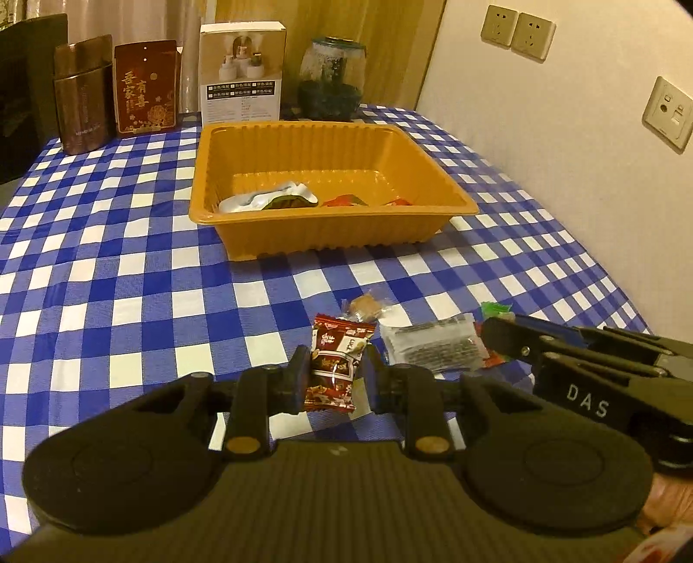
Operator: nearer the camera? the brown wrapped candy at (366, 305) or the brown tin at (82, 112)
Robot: The nearer one is the brown wrapped candy.
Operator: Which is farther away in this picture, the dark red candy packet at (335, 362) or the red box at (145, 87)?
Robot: The red box sits farther back.
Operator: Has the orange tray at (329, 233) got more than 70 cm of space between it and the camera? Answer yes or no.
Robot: no
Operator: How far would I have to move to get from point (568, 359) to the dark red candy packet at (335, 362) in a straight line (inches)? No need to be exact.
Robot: Roughly 4 in in a straight line.
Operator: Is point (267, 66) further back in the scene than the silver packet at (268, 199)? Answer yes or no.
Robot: yes
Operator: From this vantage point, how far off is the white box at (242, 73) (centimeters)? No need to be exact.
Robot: I'd say 42 cm.
